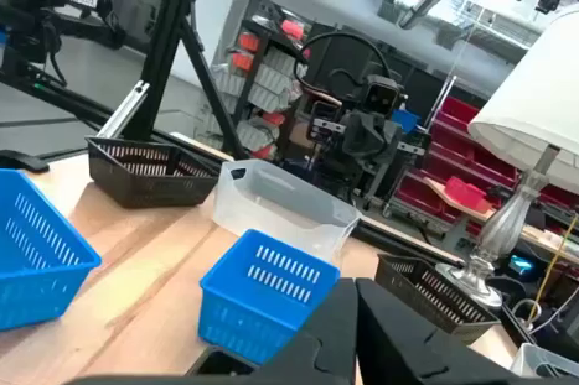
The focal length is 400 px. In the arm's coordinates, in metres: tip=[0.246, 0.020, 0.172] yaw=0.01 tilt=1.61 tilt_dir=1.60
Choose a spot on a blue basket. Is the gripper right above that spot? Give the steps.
Blue basket: pixel (5, 259)
Spot straight below the gripper: below the image
Gap right in the image: about -0.213 m
Gap up in the image: about 0.204 m
Image right, in the arm's axes = (cos(yaw), sin(yaw)) = (cos(0.01), sin(0.01)) = (1.000, 0.010)
Image up, in the arm's axes = (-sin(yaw), cos(yaw)) = (-0.010, 1.000)
Move = gap right * image right + gap up * image up = -0.213 * (1.000, 0.010) + 0.204 * (-0.010, 1.000) = (-0.215, 0.202) m
Target = tip + move = (0.246, 0.020) + (-0.215, 0.202) = (0.031, 0.222) m
Length of the move = sqrt((-0.215)^2 + 0.202^2) = 0.295 m
Lined up (within 0.02 m)? 0.295 >= 0.02, so no
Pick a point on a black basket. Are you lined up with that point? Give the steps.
Black basket: pixel (148, 181)
Spot straight below the gripper: below the image
Gap right in the image: about -0.177 m
Gap up in the image: about 0.382 m
Image right, in the arm's axes = (cos(yaw), sin(yaw)) = (cos(0.01), sin(0.01)) = (1.000, 0.010)
Image up, in the arm's axes = (-sin(yaw), cos(yaw)) = (-0.010, 1.000)
Move = gap right * image right + gap up * image up = -0.177 * (1.000, 0.010) + 0.382 * (-0.010, 1.000) = (-0.181, 0.380) m
Target = tip + move = (0.246, 0.020) + (-0.181, 0.380) = (0.065, 0.400) m
Length of the move = sqrt((-0.181)^2 + 0.380^2) = 0.421 m
Lined up (within 0.02 m)? 0.421 >= 0.02, so no
